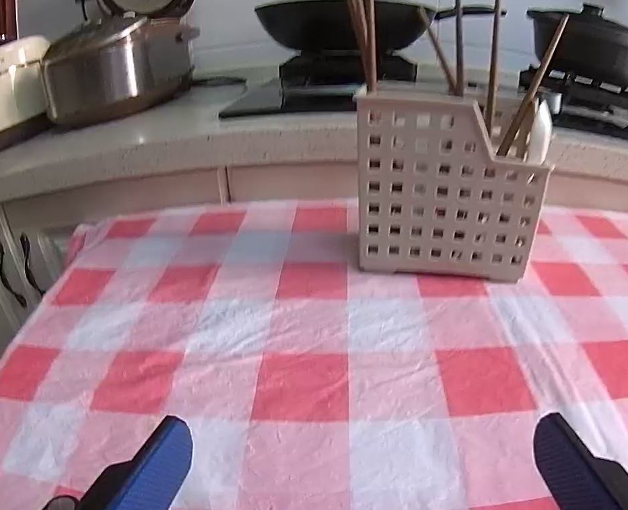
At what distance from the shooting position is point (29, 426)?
0.22 m

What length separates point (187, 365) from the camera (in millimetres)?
263

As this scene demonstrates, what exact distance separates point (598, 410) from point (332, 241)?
0.905 feet

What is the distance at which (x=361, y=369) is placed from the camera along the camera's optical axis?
0.825 ft

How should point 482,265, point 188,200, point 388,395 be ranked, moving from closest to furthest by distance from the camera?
point 388,395 → point 482,265 → point 188,200

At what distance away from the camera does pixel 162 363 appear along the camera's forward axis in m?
0.27

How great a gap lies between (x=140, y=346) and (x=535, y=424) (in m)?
0.27

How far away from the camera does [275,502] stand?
0.17 meters

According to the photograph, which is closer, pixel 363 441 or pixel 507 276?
pixel 363 441

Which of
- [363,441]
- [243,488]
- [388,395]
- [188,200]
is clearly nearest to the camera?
[243,488]

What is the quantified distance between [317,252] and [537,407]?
0.766ft

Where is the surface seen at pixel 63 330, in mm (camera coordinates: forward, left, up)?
(305, 216, -56)

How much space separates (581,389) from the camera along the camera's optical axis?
21.5 cm

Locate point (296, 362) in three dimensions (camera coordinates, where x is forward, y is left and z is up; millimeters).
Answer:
(261, 12, -69)

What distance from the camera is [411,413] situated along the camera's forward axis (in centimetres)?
21.8

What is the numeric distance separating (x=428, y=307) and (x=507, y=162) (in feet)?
0.41

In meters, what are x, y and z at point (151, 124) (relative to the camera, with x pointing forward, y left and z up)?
(0.556, 0.240, 0.193)

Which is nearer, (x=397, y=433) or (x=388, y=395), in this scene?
(x=397, y=433)

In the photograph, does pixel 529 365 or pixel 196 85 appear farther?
pixel 196 85

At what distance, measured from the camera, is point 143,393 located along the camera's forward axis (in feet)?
0.80

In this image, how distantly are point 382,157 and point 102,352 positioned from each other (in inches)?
9.91

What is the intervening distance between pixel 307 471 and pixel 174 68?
0.78 metres

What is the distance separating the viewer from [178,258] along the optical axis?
1.285 feet
